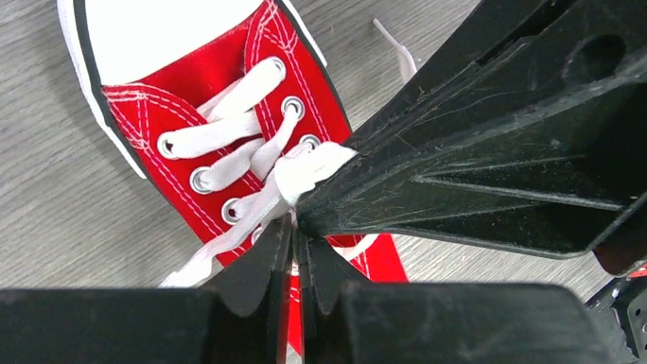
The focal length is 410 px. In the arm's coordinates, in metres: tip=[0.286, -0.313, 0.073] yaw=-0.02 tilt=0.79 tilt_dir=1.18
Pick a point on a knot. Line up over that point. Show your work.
Knot: at (316, 166)
Where the gripper would land: (253, 195)
Error right in the image ≈ -0.006 m, ignoring height (the point only appears right of the landing spot because of the viewpoint)
Error up in the image ≈ 0.026 m
Image right, in the arm's axes = (cos(yaw), sin(yaw)) = (cos(-0.02), sin(-0.02)) = (1.000, -0.020)
Image up, in the arm's axes = (-sin(yaw), cos(yaw)) = (0.020, 1.000)
Move = error right × image right + error up × image up = -0.006 × (1.000, -0.020) + 0.026 × (0.020, 1.000) = (-0.005, 0.026) m
Goal = tip + move = (0.286, -0.313) + (-0.005, 0.026) = (0.281, -0.287) m
Length of the move = √((-0.005)² + 0.026²) = 0.026 m
Lined up to begin with (within 0.02 m)? 0.026 ≥ 0.02, so no
